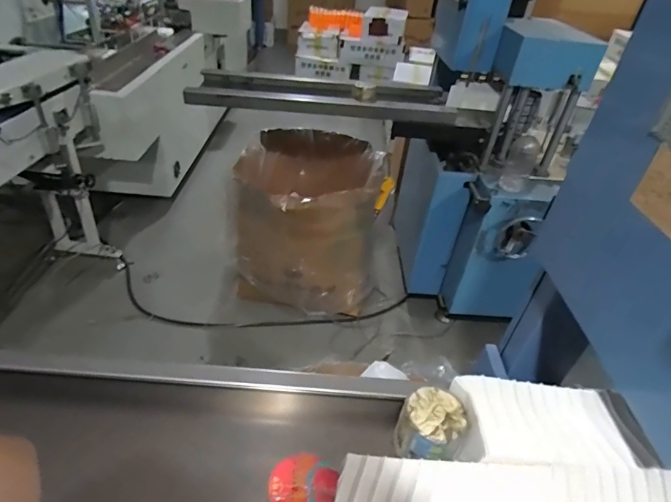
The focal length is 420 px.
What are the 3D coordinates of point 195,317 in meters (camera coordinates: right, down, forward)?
(-0.678, 0.323, 2.016)

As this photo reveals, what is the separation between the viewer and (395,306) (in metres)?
2.180

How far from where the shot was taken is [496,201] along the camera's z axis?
154.1 cm

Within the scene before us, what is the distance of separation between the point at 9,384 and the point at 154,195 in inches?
89.66

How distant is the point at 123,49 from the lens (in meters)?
2.400

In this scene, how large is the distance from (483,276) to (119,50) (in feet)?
7.553

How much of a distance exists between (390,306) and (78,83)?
1.777m

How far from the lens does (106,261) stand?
2162 mm

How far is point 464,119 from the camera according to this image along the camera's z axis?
161.7cm

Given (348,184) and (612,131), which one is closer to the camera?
(612,131)

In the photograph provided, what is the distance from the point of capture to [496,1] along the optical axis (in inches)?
57.25

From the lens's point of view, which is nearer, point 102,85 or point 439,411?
point 439,411

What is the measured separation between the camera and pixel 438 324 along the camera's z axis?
6.820 feet

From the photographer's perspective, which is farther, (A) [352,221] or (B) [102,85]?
(B) [102,85]

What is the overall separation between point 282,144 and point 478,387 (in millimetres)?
1729

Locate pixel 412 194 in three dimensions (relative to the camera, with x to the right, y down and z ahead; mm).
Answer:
(403, -295, 2193)

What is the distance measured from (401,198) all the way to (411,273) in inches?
18.78

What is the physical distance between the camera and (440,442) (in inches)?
21.44

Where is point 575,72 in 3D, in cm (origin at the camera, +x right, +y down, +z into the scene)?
(81.7, -60.7, 144.4)

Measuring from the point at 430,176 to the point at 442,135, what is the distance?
10.18 inches

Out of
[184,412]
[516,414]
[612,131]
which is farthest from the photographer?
[184,412]

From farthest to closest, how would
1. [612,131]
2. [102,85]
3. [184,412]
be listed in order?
[102,85] → [184,412] → [612,131]

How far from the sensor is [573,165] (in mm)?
678
